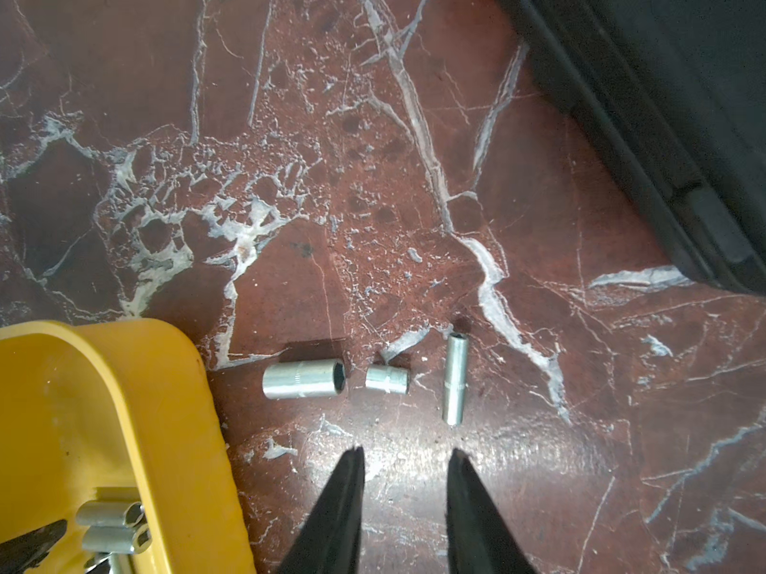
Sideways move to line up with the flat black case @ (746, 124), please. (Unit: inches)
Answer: right by 4.2
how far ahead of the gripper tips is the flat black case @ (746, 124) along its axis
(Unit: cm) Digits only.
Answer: 4.8
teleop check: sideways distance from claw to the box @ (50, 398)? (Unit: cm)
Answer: left by 26.4
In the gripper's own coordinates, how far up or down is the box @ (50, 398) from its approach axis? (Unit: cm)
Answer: down by 9.3
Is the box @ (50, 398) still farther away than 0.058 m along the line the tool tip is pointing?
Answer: yes
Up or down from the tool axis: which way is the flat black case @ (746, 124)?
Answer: up
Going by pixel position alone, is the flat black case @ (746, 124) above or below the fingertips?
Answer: above
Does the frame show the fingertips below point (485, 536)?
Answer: no
